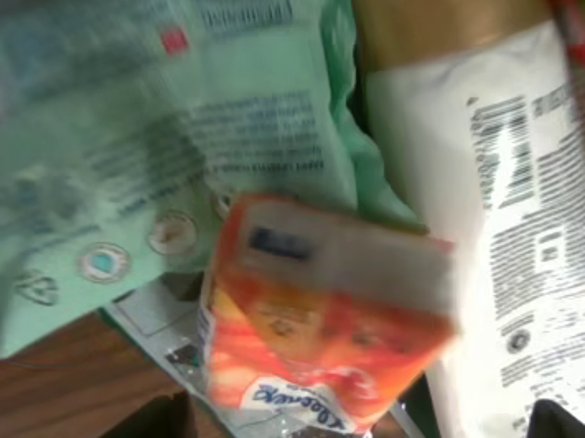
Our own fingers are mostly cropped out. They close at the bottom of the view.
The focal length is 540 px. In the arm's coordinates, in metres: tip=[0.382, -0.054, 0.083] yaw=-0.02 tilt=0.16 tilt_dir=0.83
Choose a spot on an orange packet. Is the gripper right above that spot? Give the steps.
Orange packet: pixel (327, 298)
Going straight down, the gripper lands at: (334, 362)
Gap right in the picture ≈ -0.001 m
Gap up in the picture ≈ 0.016 m
Picture right, in the arm's axes = (cos(yaw), sin(yaw)) = (cos(-0.02), sin(-0.02)) = (1.000, -0.020)
Picture up, in the arm's axes = (-sin(yaw), cos(yaw)) = (0.020, 1.000)
Move = gap right * picture right + gap up * picture up = -0.001 * (1.000, -0.020) + 0.016 * (0.020, 1.000) = (-0.001, 0.016) m
Goal = tip + move = (0.382, -0.054) + (-0.001, 0.016) = (0.381, -0.038) m
Length of the move = sqrt((-0.001)^2 + 0.016^2) = 0.016 m
Lined up (within 0.02 m)? 0.016 < 0.02, so yes
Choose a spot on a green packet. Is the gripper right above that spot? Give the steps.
Green packet: pixel (84, 114)
Going straight down, the gripper lands at: (334, 362)
Gap right in the picture ≈ -0.054 m
Gap up in the picture ≈ 0.051 m
Picture right, in the arm's axes = (cos(yaw), sin(yaw)) = (cos(-0.02), sin(-0.02)) = (1.000, -0.020)
Picture up, in the arm's axes = (-sin(yaw), cos(yaw)) = (0.020, 1.000)
Move = gap right * picture right + gap up * picture up = -0.054 * (1.000, -0.020) + 0.051 * (0.020, 1.000) = (-0.053, 0.052) m
Goal = tip + move = (0.382, -0.054) + (-0.053, 0.052) = (0.329, -0.002) m
Length of the move = sqrt((-0.053)^2 + 0.052^2) = 0.074 m
Lined up (within 0.02 m)? 0.074 >= 0.02, so no
